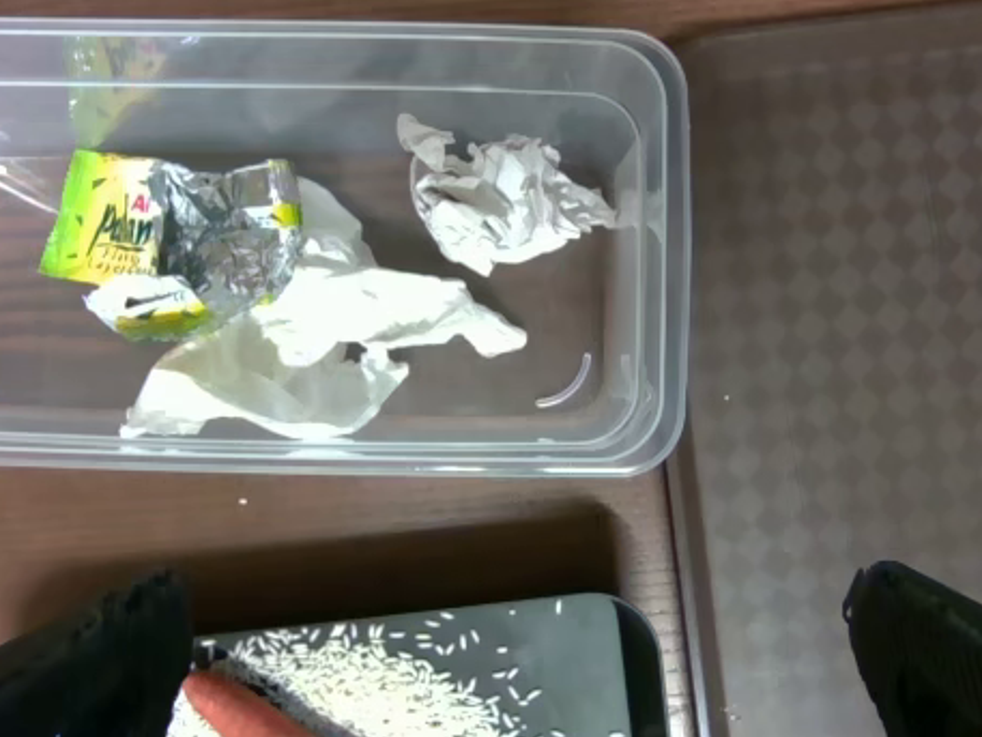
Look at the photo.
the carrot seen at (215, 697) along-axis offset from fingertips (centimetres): 12.0
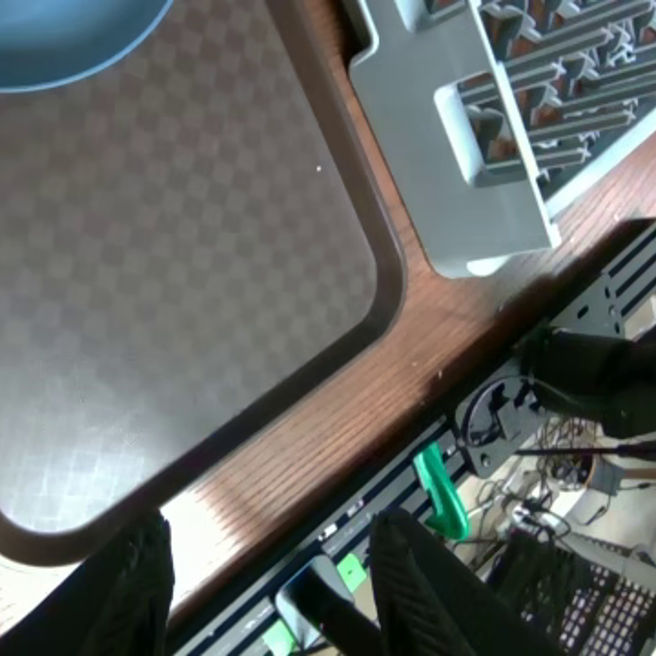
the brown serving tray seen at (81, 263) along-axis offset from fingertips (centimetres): 22.1
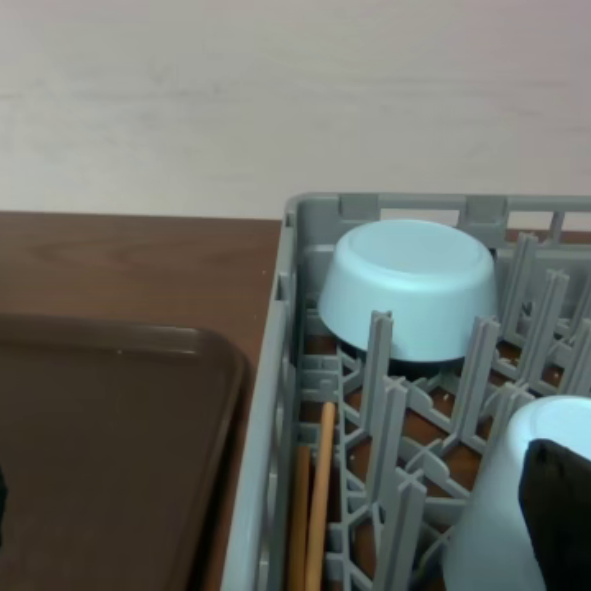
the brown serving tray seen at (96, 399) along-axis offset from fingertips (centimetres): 22.9
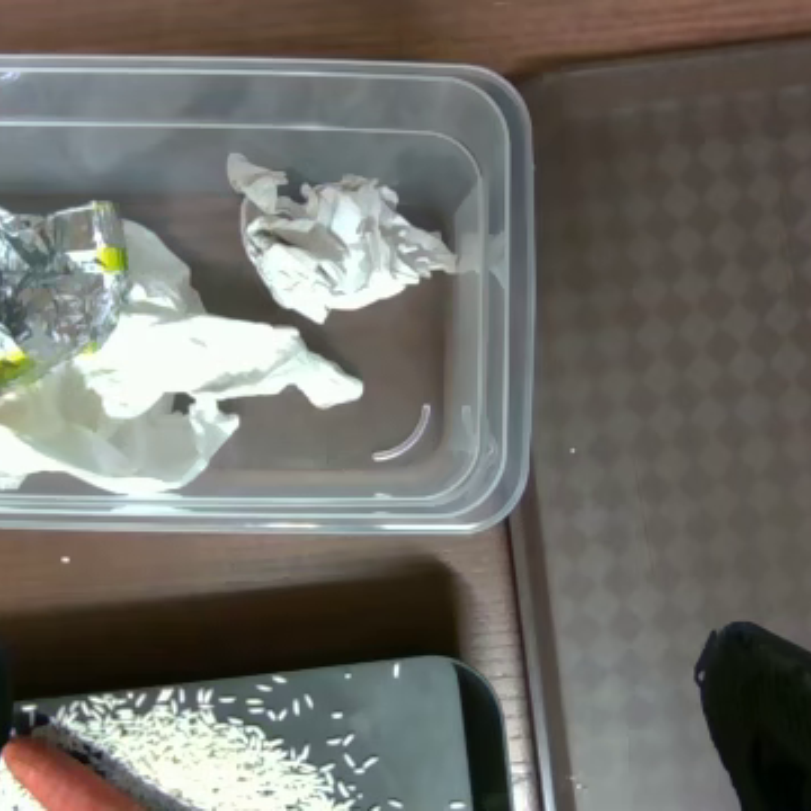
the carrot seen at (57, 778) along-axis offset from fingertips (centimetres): 11.8
